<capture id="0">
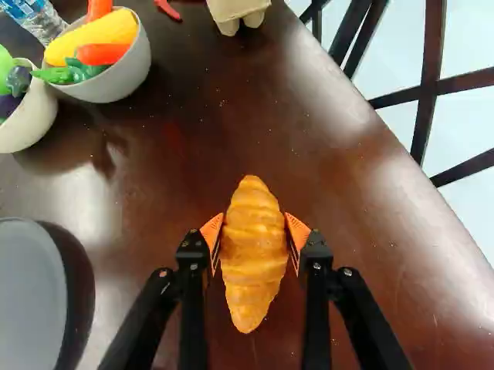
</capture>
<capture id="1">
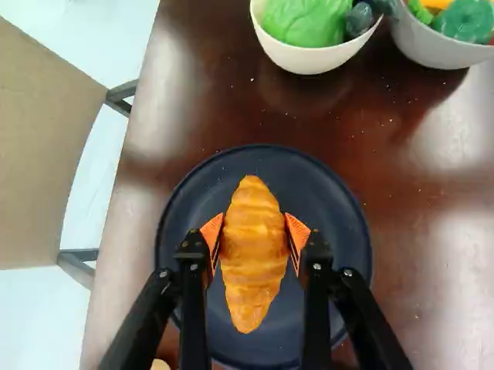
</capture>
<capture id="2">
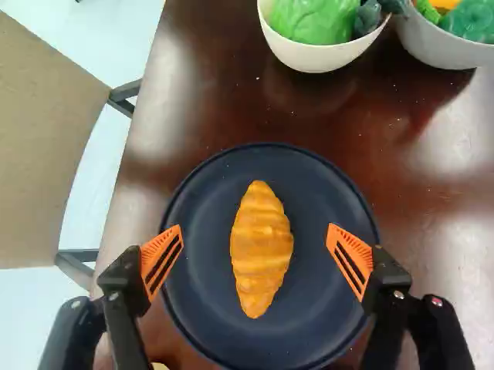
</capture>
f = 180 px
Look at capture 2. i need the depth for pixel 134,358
roughly 7.7 cm
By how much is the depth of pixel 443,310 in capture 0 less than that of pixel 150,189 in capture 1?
9.2 cm
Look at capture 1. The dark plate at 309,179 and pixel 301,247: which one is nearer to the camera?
pixel 301,247
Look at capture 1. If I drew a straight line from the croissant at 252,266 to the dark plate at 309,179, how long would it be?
roughly 13.1 cm
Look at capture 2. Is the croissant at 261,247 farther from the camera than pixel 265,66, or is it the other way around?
pixel 265,66
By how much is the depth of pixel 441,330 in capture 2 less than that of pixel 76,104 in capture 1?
35.8 cm
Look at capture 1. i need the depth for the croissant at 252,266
roughly 15.8 cm
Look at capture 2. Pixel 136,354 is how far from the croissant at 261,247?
roughly 11.8 cm
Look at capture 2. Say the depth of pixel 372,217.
roughly 20.2 cm
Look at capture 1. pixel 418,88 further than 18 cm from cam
yes
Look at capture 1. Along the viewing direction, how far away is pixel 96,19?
roughly 143.9 cm
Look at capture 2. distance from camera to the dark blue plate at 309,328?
roughly 19.6 cm
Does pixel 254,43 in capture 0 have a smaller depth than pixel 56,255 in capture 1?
yes
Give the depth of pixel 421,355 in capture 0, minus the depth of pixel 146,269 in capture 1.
-7.7 cm
